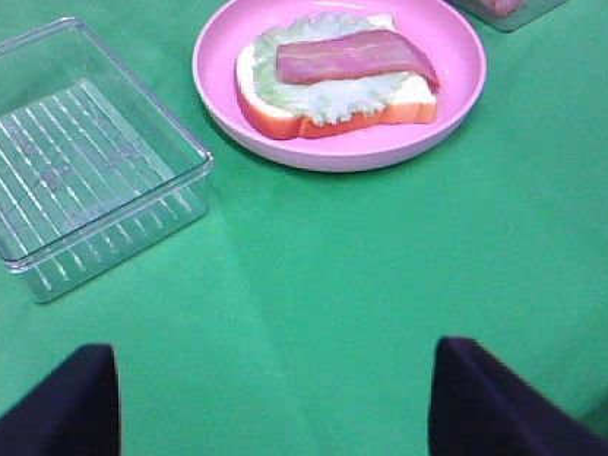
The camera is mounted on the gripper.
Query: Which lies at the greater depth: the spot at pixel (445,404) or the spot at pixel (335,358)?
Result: The spot at pixel (335,358)
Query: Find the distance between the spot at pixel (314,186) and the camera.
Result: 0.484 metres
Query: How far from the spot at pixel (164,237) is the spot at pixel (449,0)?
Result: 0.335 metres
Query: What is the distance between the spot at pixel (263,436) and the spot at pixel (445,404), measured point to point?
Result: 0.278 metres
